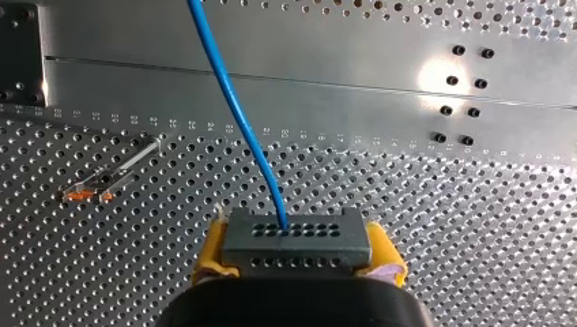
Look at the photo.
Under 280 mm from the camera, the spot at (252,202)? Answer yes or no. No
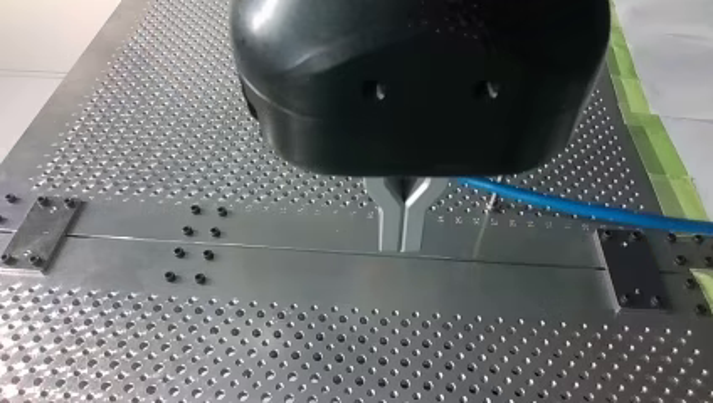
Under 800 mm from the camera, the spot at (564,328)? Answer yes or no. Yes
